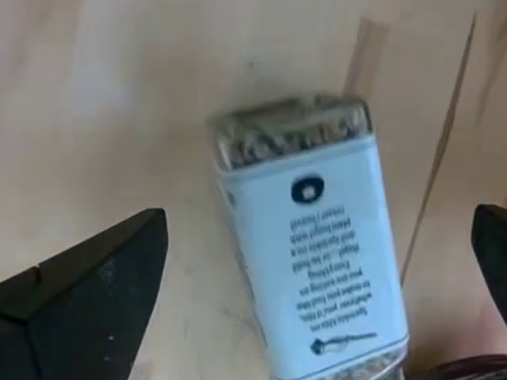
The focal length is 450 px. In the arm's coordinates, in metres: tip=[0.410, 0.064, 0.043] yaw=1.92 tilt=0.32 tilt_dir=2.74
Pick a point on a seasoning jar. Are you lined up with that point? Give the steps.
Seasoning jar: pixel (295, 144)
Spot straight below the gripper: (322, 221)
Gap right in the picture ≈ -0.007 m
Gap up in the picture ≈ 0.021 m
Picture right, in the arm's axes = (cos(yaw), sin(yaw)) = (cos(1.92), sin(1.92)) = (-0.342, 0.940)
Picture up, in the arm's axes = (-sin(yaw), cos(yaw)) = (-0.940, -0.342)
Move = gap right · picture right + gap up · picture up = -0.007 · (-0.342, 0.940) + 0.021 · (-0.940, -0.342) = (-0.017, -0.014) m
Target = tip + move = (0.410, 0.064) + (-0.017, -0.014) = (0.393, 0.050) m
Length of the move = √((-0.017)² + (-0.014)²) = 0.022 m
Lined up (within 0.02 m)? 0.022 ≥ 0.02, so no
